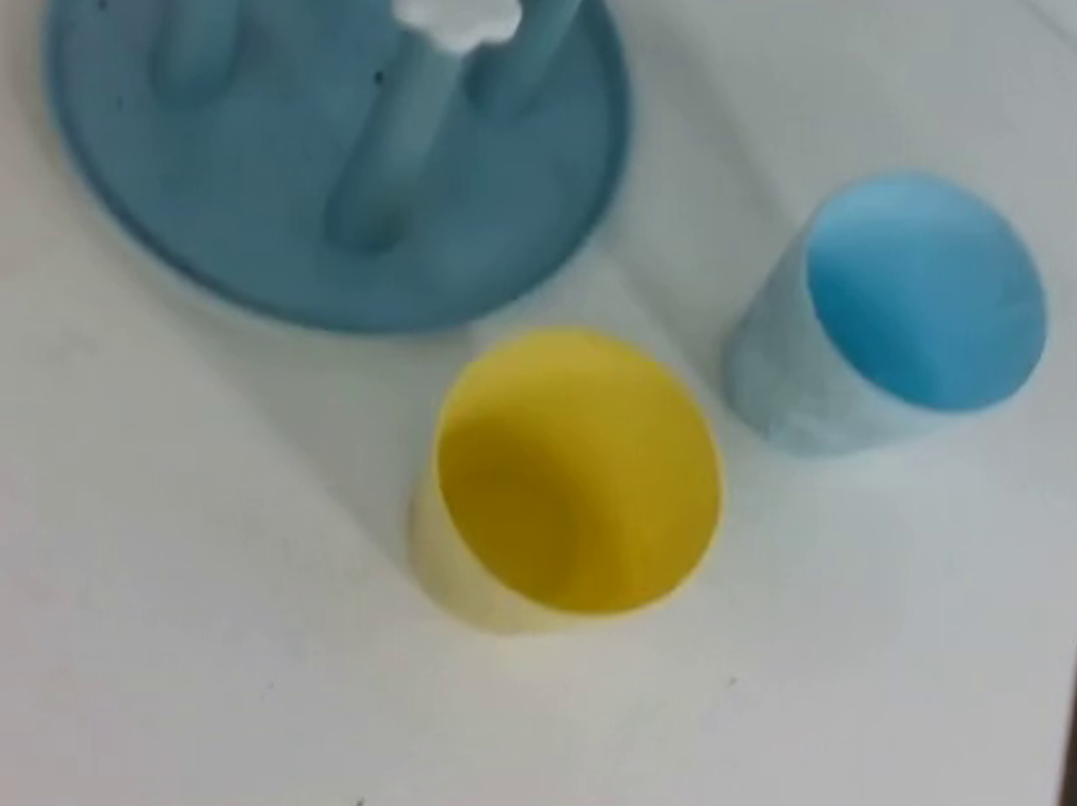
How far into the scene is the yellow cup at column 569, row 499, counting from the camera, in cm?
46.2 centimetres
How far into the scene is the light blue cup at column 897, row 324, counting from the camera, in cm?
49.5 centimetres
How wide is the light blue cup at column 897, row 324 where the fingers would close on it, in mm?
71 millimetres
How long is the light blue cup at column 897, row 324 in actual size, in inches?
4.0 inches
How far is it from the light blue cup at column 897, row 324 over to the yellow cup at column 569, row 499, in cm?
12.0 centimetres
